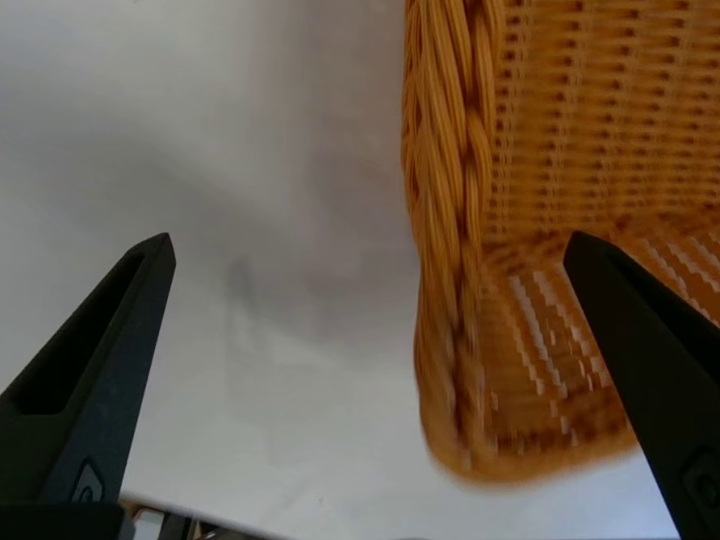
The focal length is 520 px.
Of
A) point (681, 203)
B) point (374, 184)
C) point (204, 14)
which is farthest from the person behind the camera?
point (681, 203)

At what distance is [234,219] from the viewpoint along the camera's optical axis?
0.566 ft

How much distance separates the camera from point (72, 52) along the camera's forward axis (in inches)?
5.41

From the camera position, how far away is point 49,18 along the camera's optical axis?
13.3cm

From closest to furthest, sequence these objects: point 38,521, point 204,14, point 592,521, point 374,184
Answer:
1. point 38,521
2. point 204,14
3. point 374,184
4. point 592,521

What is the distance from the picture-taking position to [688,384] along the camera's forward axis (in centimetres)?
8.3

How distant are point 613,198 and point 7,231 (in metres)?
0.215

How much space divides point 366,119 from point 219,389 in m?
0.113

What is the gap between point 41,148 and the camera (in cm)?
14.4

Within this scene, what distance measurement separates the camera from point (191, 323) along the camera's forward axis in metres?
0.183

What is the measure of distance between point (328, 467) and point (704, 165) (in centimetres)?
20.4

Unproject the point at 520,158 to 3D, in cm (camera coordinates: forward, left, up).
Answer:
(19.3, -5.8, 4.1)

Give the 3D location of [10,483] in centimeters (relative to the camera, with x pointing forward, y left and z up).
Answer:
(6.1, 4.3, -2.6)

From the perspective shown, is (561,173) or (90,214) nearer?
(90,214)

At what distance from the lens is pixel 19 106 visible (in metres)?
0.138

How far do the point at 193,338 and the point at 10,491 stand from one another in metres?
0.126

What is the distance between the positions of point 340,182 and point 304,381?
8.2 cm

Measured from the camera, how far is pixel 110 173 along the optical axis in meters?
0.153

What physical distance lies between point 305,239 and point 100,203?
0.220 ft

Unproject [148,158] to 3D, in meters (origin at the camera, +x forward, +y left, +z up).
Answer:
(0.155, 0.064, 0.034)

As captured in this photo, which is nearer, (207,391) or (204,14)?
(204,14)

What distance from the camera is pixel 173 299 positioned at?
0.581 feet
